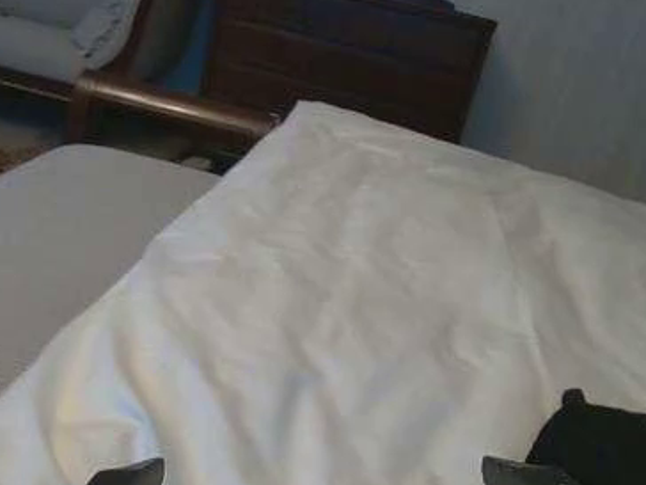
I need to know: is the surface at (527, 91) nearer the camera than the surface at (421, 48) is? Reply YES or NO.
NO

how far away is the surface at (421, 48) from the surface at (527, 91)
2.4 feet

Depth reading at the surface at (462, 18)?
9.4 feet

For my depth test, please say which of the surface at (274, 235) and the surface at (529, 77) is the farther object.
The surface at (529, 77)

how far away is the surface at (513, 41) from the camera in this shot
10.9 feet

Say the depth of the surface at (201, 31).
10.5 feet

